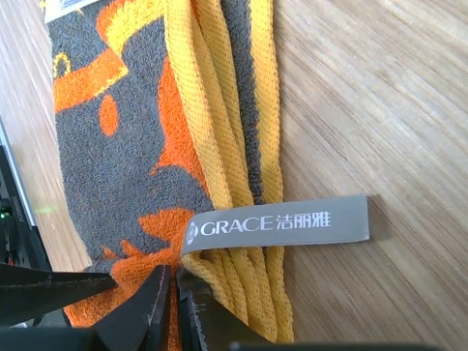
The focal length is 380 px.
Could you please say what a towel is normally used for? It is normally used for drying the body, hands or other wet things.
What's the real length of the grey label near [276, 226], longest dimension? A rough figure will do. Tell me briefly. Around 2 inches, longest side.
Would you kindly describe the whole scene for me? A folded towel in dark grey, orange and yellow lies on a light wood-grain surface, with a grey GRACE label sticking out across it. Dark gripper fingers reach in from the lower left and bottom of the view, close to the towel. Part of another pale tag shows at the top left.
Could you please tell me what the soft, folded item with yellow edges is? A folded towel
